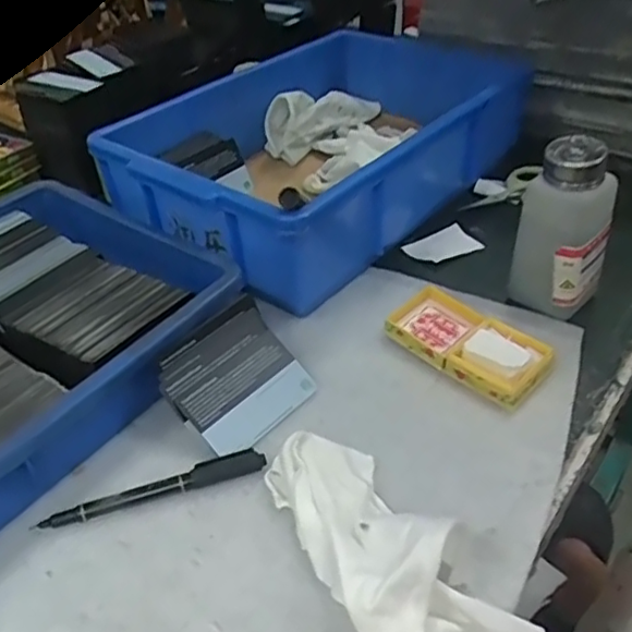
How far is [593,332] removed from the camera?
0.47m

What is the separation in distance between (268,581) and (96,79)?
0.51 m

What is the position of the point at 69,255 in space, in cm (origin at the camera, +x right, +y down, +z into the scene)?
(-18.5, -4.5, 48.6)

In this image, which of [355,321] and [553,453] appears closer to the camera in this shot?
[553,453]

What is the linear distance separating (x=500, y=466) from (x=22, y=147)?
53.2 centimetres

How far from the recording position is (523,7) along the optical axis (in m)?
0.56

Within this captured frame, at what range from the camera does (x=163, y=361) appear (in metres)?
0.40

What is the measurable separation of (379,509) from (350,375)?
0.346ft

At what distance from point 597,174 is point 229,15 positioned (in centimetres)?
46.4

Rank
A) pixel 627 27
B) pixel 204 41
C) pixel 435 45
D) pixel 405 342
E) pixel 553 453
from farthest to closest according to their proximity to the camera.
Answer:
pixel 204 41 > pixel 435 45 > pixel 627 27 > pixel 405 342 > pixel 553 453

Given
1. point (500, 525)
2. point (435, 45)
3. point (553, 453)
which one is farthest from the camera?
point (435, 45)

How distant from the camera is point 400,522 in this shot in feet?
1.07

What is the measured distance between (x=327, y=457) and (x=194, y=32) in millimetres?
527

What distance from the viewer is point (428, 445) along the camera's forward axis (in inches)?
15.76

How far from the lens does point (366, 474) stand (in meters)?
0.38

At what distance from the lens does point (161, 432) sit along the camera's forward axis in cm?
41.8

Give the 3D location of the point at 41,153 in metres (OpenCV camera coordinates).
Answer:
(-0.271, -0.161, 0.640)

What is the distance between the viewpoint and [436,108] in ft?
2.20

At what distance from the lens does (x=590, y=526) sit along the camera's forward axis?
36.17 inches

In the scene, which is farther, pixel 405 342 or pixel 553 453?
pixel 405 342

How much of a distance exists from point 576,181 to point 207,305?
10.07 inches

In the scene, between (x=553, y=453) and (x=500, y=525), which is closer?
(x=500, y=525)

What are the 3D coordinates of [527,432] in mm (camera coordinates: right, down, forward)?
(132, 72, 402)
